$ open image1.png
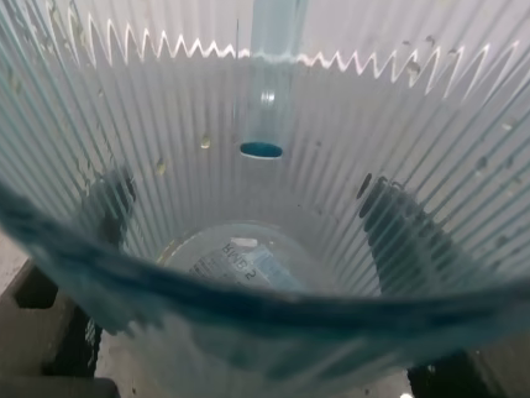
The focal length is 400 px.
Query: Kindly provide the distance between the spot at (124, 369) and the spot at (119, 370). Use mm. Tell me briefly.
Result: Around 2 millimetres, point to point.
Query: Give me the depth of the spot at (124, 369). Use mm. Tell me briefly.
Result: 135 millimetres from the camera.
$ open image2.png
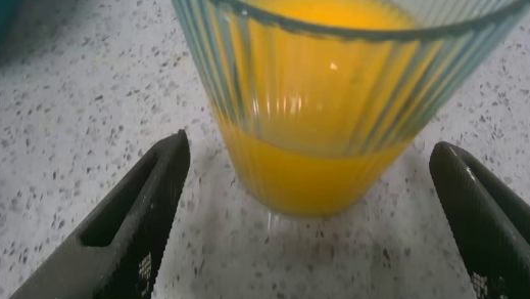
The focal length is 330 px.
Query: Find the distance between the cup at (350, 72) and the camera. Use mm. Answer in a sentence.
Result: It's about 57 millimetres away.
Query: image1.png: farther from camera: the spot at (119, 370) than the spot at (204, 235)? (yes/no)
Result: No
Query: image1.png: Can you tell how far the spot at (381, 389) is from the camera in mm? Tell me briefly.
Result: About 150 millimetres from the camera.
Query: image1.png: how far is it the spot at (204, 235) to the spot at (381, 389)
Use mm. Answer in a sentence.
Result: I'd say 88 millimetres.
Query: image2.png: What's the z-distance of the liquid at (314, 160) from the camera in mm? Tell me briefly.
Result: Roughly 89 millimetres from the viewpoint.
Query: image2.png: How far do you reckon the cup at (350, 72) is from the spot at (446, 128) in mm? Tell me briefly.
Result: Roughly 136 millimetres.
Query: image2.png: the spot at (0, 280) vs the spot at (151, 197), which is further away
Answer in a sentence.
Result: The spot at (0, 280) lies farther out.
